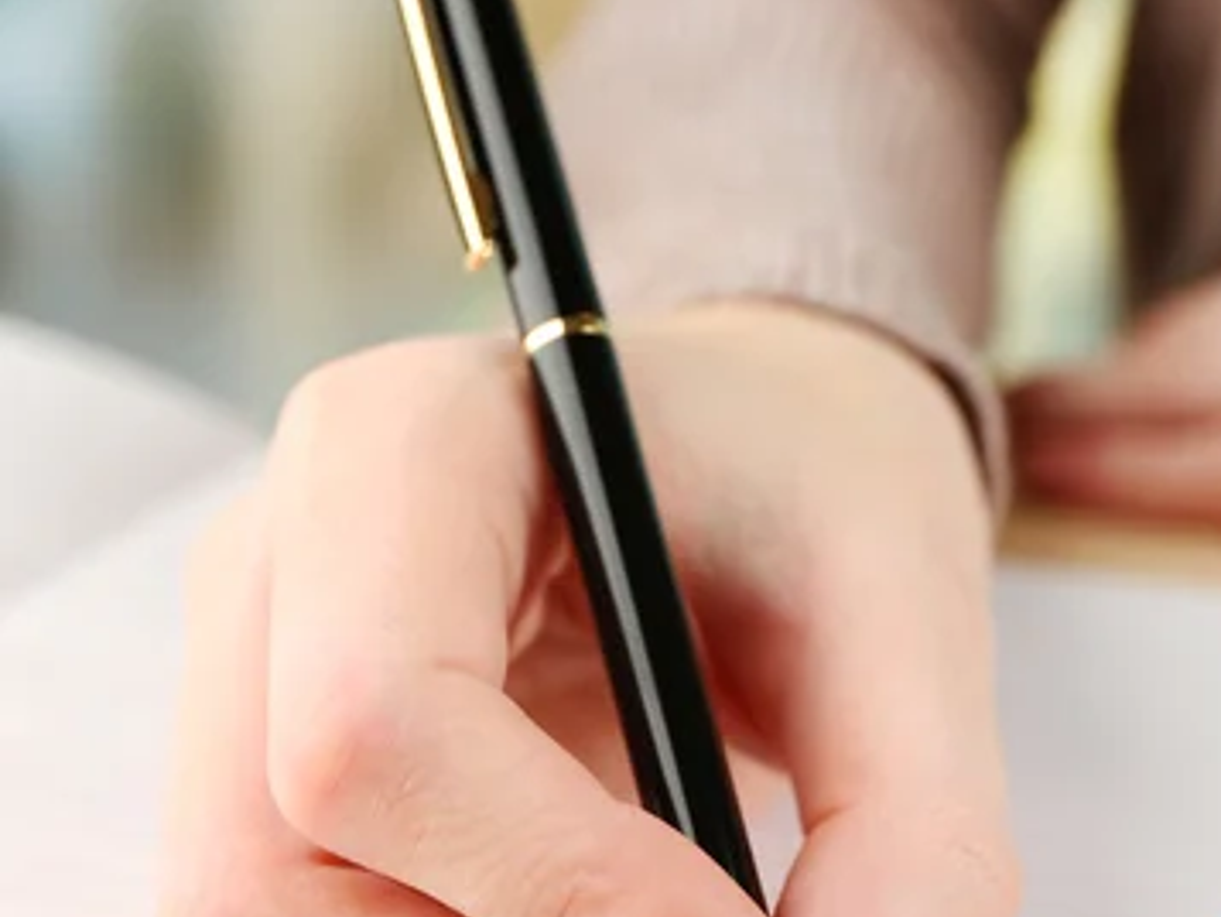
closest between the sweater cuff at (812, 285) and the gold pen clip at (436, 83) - the gold pen clip
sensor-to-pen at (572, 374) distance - 0.336m
